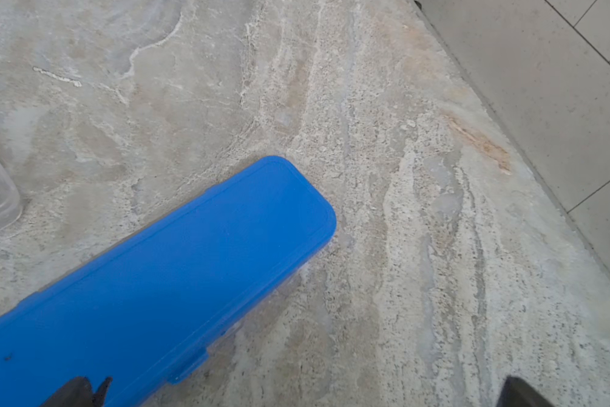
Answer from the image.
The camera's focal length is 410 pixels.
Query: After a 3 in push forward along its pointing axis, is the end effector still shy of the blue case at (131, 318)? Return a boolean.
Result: False
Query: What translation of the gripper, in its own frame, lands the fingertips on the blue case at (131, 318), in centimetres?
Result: Measured from the fingertips in the tool frame, the blue case at (131, 318) lies 5.9 cm to the left, 2.6 cm down and 4.4 cm forward.
